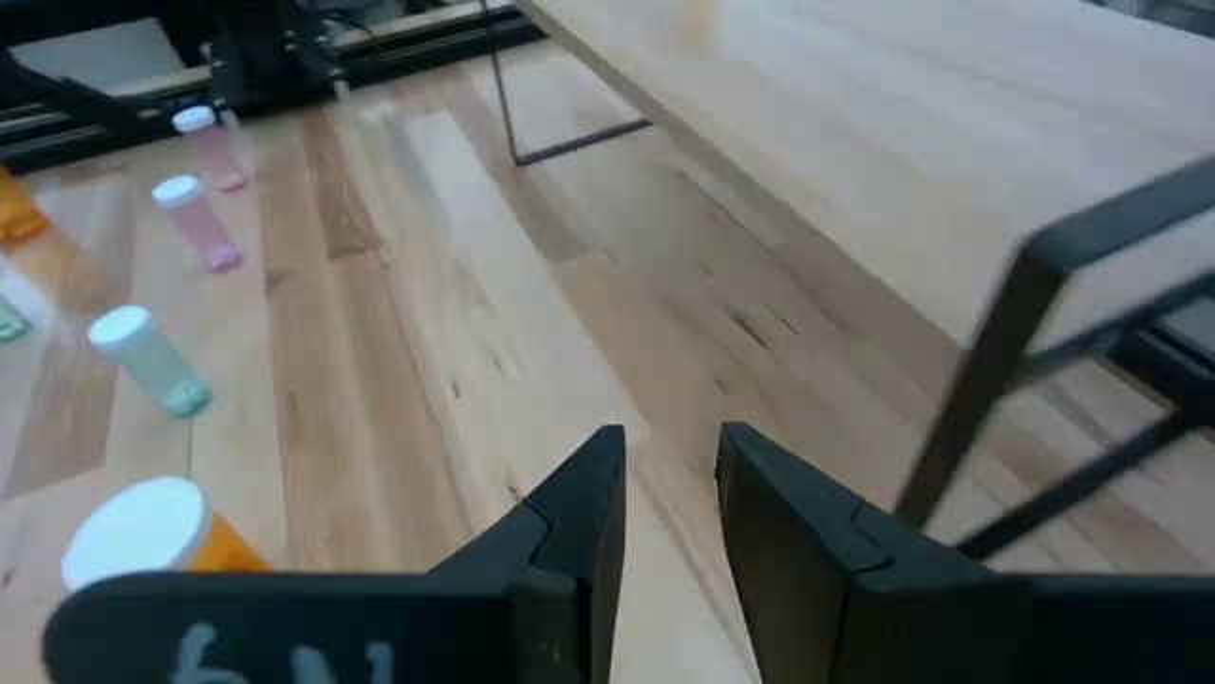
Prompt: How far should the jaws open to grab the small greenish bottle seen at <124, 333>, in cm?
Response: ~2.6 cm

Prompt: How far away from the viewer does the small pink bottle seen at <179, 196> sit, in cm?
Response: ~38.6 cm

